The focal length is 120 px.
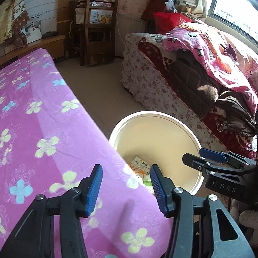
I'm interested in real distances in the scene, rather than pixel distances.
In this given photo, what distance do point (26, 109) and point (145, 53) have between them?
0.603 m

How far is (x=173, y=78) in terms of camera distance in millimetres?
506

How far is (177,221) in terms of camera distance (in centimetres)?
4.8

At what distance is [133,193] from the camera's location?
0.137 meters

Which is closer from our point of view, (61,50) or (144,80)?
(144,80)

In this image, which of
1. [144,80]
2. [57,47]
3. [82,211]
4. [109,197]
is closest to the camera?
[82,211]

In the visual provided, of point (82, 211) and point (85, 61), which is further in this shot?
point (85, 61)

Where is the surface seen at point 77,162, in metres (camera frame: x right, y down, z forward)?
(-0.068, 0.044, 0.148)

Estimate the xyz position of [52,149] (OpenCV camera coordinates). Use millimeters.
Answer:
(-110, 28, 151)

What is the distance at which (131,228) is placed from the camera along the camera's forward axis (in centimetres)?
10.9

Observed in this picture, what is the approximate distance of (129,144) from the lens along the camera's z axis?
0.419m

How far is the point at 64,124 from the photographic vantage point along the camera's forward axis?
0.595ft

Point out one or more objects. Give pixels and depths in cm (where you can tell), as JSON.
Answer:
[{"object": "purple flowered cloth", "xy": [36, 119], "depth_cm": 17.5}, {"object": "wooden chair", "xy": [98, 30]}]

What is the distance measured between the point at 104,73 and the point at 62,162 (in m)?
1.179

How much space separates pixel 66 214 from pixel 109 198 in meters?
0.087

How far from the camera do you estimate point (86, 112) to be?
0.677 ft

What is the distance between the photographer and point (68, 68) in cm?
113.5

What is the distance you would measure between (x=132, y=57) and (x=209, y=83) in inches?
20.40
